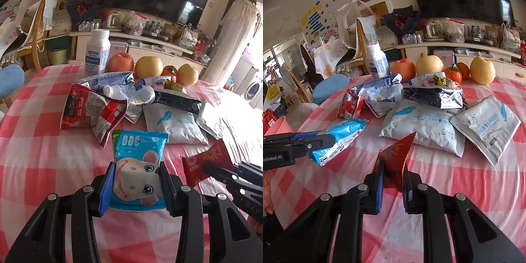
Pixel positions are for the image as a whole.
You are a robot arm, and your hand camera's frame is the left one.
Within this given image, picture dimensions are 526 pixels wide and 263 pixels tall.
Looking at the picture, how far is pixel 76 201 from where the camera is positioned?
0.201 feet

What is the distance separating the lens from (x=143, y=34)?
3.479 ft

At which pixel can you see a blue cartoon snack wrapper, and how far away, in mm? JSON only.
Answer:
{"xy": [137, 161], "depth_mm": 115}

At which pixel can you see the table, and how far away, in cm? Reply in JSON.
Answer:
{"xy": [36, 161], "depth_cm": 14.3}

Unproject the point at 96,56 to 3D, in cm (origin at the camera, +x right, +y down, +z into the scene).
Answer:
(-8.2, -17.1, 23.7)

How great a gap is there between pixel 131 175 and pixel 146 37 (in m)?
1.44

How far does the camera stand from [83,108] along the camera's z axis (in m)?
0.18

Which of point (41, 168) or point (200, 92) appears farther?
point (200, 92)

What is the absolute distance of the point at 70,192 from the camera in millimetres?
133

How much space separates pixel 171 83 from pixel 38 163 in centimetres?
31.7

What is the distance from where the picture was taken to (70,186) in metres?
0.14

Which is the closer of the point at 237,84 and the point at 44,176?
the point at 44,176

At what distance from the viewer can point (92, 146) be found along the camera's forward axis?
182mm

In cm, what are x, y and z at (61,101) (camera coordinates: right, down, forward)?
(-14.8, -6.2, 22.8)

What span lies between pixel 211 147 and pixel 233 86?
7.584 feet

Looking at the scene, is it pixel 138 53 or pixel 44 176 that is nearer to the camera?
pixel 44 176

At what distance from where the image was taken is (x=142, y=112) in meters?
0.24

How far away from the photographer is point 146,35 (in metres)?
1.07

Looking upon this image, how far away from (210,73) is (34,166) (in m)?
2.01
